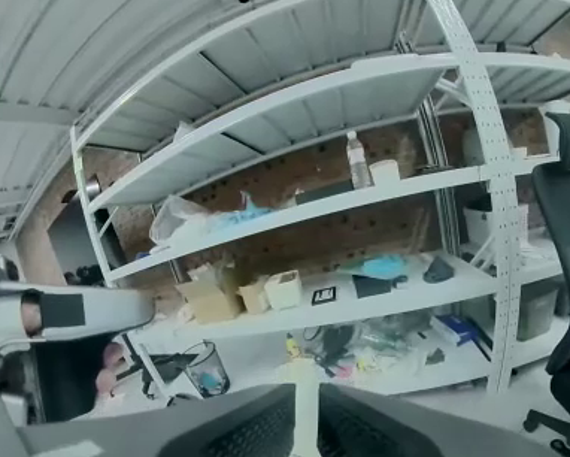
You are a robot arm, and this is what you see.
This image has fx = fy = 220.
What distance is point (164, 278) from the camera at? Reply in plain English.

Looks like 1.80 m.

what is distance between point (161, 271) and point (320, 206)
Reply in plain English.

They're about 1.63 m apart.

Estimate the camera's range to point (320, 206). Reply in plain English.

I'd say 0.76 m.

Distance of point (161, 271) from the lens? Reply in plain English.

It's 1.80 m away.

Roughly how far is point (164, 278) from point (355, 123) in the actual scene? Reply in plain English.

Around 1.84 m, point to point.

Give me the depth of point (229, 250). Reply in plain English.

Roughly 1.61 m.

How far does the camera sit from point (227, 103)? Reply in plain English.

Its depth is about 1.40 m.

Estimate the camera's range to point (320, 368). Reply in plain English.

0.99 m.

